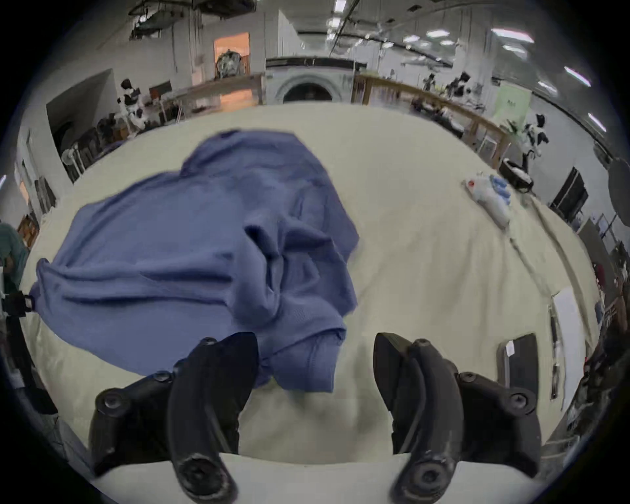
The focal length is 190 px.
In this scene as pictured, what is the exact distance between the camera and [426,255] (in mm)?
174

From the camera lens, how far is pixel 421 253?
0.18 meters

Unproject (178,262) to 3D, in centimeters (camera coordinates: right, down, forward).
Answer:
(-13.4, 1.0, 15.1)

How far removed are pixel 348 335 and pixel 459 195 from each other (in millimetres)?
304

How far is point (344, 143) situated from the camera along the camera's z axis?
1.109 feet

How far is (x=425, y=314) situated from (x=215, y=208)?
0.827ft

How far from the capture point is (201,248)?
0.17m

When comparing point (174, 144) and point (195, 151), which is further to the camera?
point (174, 144)

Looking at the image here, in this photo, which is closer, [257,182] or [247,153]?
[257,182]

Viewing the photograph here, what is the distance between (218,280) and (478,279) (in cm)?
26.8

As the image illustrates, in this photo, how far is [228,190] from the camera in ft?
0.73

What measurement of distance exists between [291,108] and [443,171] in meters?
0.59

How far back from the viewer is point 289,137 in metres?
0.28

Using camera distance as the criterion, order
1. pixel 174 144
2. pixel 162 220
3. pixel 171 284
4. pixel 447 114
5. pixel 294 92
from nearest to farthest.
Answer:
pixel 171 284, pixel 162 220, pixel 174 144, pixel 294 92, pixel 447 114

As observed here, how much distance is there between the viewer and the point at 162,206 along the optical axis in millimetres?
211

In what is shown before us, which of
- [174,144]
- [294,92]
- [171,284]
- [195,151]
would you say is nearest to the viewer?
[171,284]

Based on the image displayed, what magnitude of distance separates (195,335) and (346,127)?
1.723 ft

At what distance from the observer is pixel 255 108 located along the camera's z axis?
0.61 meters

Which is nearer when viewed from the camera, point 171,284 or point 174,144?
point 171,284

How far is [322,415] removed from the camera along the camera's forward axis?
0.307ft

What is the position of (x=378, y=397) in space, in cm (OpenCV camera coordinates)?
(4.4, 10.2, 10.0)

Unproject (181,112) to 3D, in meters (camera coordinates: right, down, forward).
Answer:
(-3.037, -3.198, 2.720)

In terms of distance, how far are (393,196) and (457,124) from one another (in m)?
4.38
